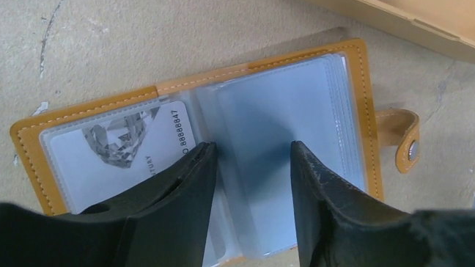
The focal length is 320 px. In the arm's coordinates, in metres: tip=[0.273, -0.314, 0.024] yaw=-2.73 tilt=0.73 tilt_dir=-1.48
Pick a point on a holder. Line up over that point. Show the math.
Holder: pixel (275, 99)
Where the gripper would land: (252, 148)
Error right in the image ≈ 0.012 m
Error up in the image ≈ 0.022 m
Image right, in the arm's axes = (cos(yaw), sin(yaw)) = (cos(-2.73), sin(-2.73)) = (-0.916, -0.400)
Image up, in the arm's axes = (-sin(yaw), cos(yaw)) = (0.400, -0.916)
Move = error right * image right + error up * image up = 0.012 * (-0.916, -0.400) + 0.022 * (0.400, -0.916) = (-0.002, -0.025) m
New position = tip + move = (0.273, -0.314) + (-0.002, -0.025) = (0.271, -0.339) m
Length of the move = sqrt((-0.002)^2 + (-0.025)^2) = 0.025 m
Lined up before moving (within 0.02 m)? 0.025 >= 0.02, so no
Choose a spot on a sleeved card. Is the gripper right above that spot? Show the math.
Sleeved card: pixel (111, 151)
Where the gripper would land: (252, 148)
Error right in the image ≈ -0.061 m
Error up in the image ≈ 0.003 m
Image right, in the arm's axes = (cos(yaw), sin(yaw)) = (cos(-2.73), sin(-2.73)) = (-0.916, -0.400)
Image up, in the arm's axes = (-sin(yaw), cos(yaw)) = (0.400, -0.916)
Move = error right * image right + error up * image up = -0.061 * (-0.916, -0.400) + 0.003 * (0.400, -0.916) = (0.057, 0.022) m
New position = tip + move = (0.273, -0.314) + (0.057, 0.022) = (0.330, -0.292) m
Length of the move = sqrt(0.057^2 + 0.022^2) = 0.061 m
Lined up (within 0.02 m)? 0.061 >= 0.02, so no
